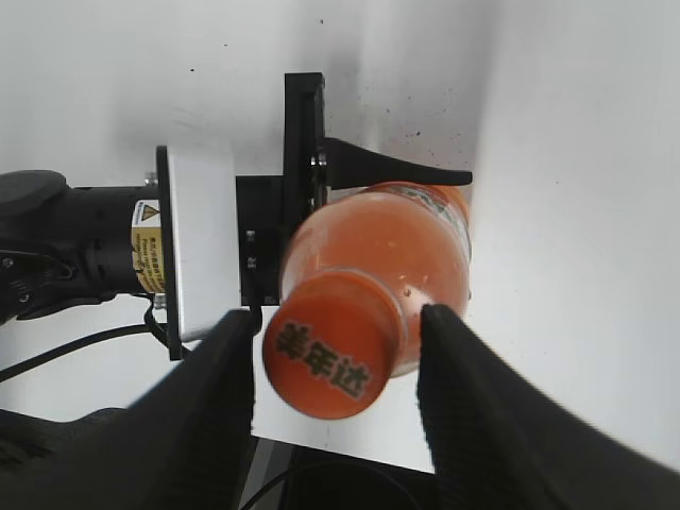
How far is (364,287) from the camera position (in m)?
0.109

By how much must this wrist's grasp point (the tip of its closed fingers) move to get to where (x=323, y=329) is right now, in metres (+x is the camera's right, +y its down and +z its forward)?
(-0.003, -0.006, -0.017)

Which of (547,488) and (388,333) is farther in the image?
(388,333)

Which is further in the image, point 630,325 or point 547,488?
point 630,325

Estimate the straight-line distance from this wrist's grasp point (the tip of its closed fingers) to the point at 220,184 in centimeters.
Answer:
7.1

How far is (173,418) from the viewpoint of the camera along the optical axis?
7.6cm

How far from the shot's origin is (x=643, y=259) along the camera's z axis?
31.5 centimetres

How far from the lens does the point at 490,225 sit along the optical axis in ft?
1.082

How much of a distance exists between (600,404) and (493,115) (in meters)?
0.200

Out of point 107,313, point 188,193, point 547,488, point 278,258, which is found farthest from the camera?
point 107,313

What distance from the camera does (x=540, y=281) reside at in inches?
13.06

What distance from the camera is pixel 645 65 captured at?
11.39 inches

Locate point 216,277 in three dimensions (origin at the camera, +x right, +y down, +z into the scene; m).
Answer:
(-0.040, 0.014, 0.167)

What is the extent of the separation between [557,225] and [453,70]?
11.4cm

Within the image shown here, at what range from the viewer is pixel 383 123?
12.95 inches

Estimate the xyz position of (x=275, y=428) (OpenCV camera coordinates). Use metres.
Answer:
(-0.050, 0.146, 0.394)

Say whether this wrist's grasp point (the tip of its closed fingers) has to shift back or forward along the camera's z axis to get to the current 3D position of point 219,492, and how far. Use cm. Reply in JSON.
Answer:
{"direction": "back", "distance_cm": 3.2}

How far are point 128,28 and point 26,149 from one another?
12.6cm

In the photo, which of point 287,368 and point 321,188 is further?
point 321,188

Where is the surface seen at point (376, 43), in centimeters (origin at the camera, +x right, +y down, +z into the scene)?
(2.1, -11.7, 31.8)

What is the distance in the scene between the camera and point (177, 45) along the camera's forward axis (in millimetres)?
347

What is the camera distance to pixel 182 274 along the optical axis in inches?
6.38

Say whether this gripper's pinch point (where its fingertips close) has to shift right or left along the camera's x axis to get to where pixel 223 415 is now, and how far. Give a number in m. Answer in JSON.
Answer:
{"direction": "left", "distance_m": 0.020}

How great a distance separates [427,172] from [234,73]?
7.14 inches

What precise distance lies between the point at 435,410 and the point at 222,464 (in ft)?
0.137

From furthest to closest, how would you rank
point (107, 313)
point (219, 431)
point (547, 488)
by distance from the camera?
point (107, 313) > point (219, 431) > point (547, 488)
